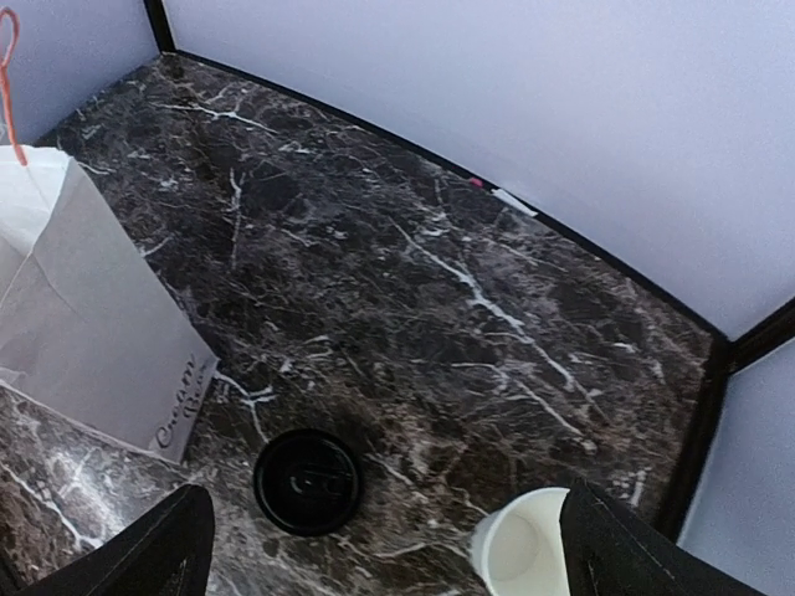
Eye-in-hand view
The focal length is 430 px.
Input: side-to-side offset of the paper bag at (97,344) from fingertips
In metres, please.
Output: 0.172 metres left, more or less.
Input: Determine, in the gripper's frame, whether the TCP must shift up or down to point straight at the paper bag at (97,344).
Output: You'd move down.
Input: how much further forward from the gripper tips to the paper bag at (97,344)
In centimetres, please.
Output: Around 11.7 centimetres forward.
